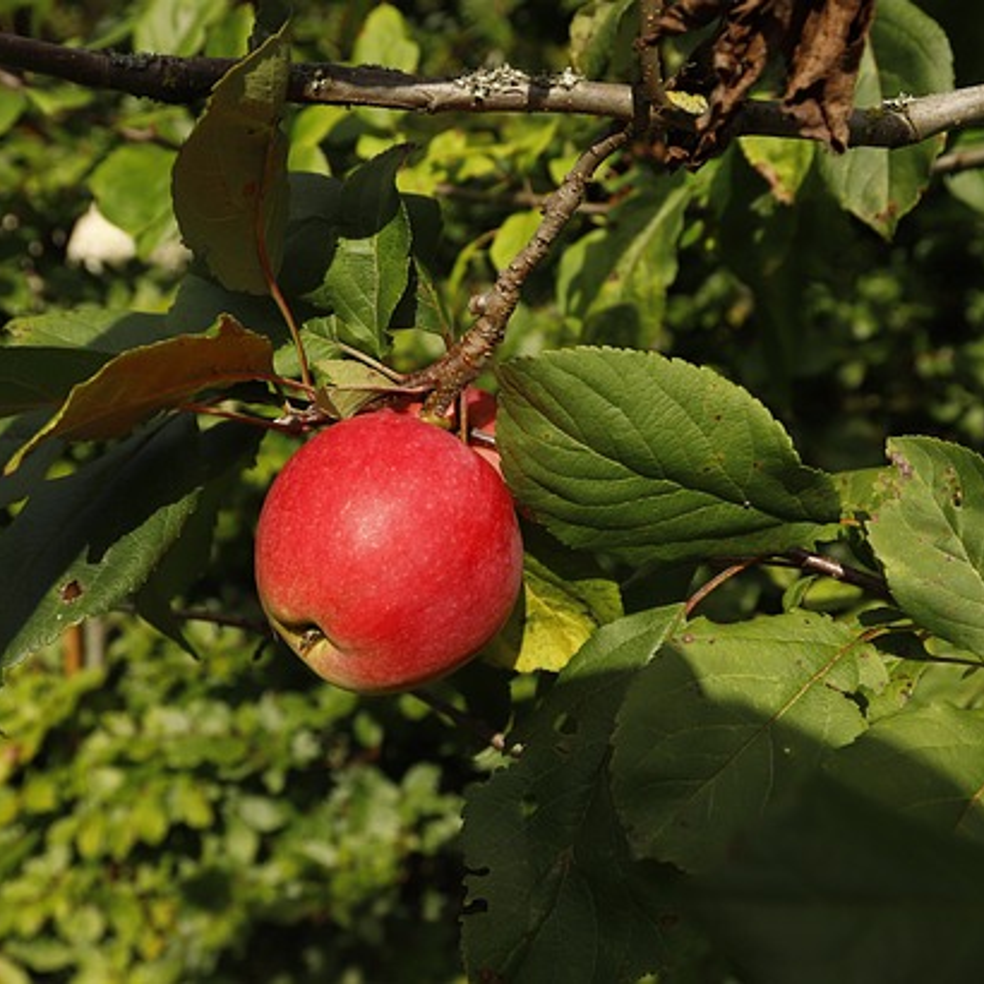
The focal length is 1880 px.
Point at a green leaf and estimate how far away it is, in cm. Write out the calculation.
Location: (654, 459)
Opposite edges: (500, 409), (836, 517)
Span in pixels = √((836 − 500)² + (517 − 409)²) = 353 px
Physical span ≈ 8.6 cm
Depth = focal length × physical span / span in pixels = 1880 × 8.6 / 353 = 45.8 cm
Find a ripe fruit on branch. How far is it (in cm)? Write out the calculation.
Location: (387, 553)
Opposite edges: (378, 692), (397, 414)
Span in pixels = √((397 − 378)² + (692 − 414)²) = 279 px
Physical span ≈ 6.7 cm
Depth = focal length × physical span / span in pixels = 1880 × 6.7 / 279 = 45.1 cm
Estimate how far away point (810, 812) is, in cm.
29.8
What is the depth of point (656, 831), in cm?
42.1
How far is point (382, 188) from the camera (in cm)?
49.8
